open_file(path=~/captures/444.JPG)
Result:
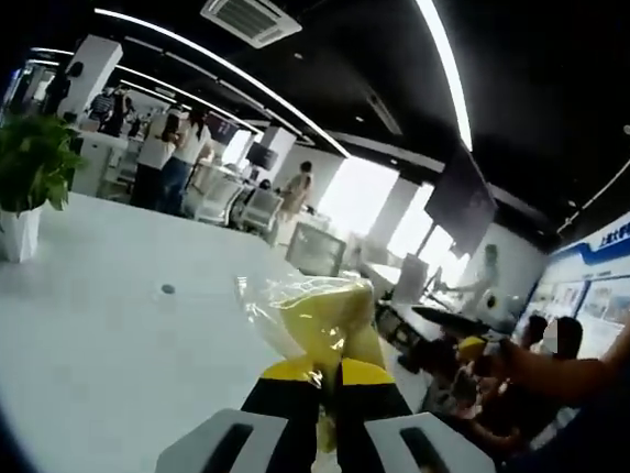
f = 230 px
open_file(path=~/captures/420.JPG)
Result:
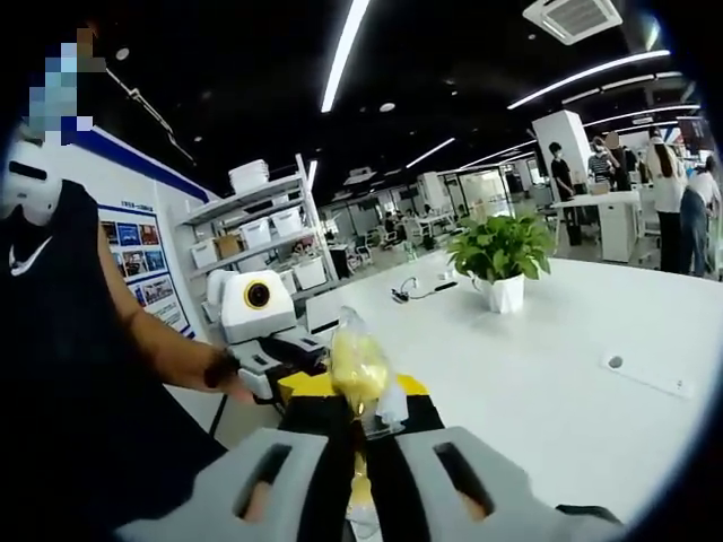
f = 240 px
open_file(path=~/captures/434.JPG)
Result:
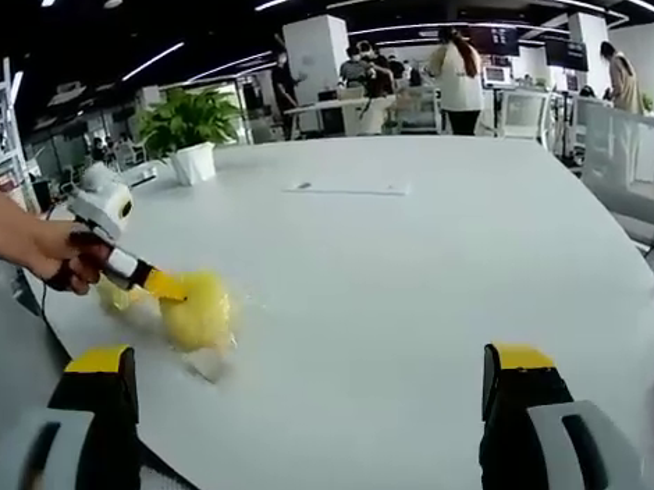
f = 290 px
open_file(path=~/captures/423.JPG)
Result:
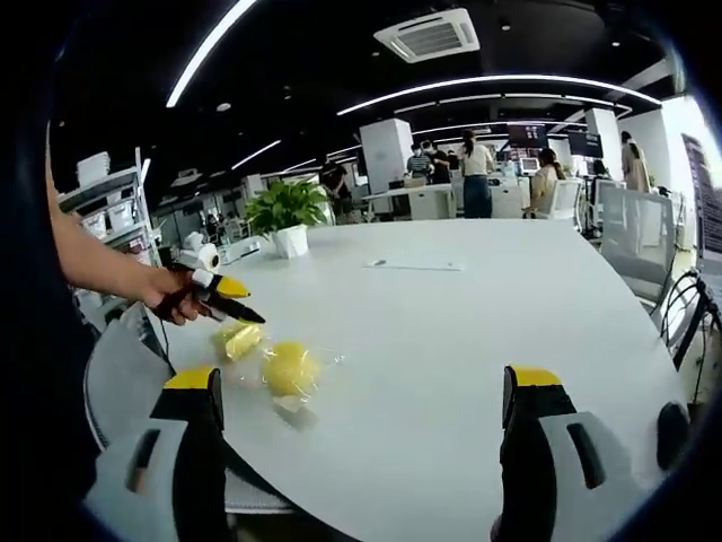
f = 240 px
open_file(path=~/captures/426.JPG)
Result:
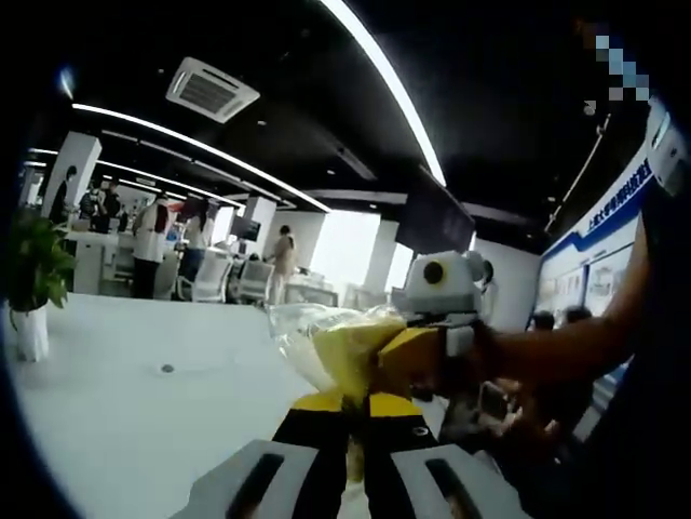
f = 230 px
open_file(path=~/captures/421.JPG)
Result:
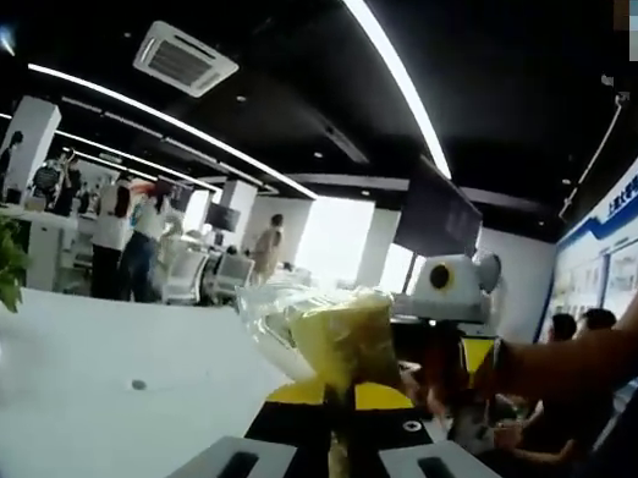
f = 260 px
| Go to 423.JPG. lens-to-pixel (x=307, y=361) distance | 0.30 m. |
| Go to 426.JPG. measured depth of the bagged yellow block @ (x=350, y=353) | 0.11 m. |
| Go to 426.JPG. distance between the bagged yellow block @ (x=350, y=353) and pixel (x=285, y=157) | 3.81 m. |
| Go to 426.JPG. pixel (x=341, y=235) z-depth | 4.45 m. |
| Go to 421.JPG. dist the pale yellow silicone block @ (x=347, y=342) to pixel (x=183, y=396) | 0.57 m. |
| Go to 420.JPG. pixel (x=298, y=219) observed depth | 2.20 m. |
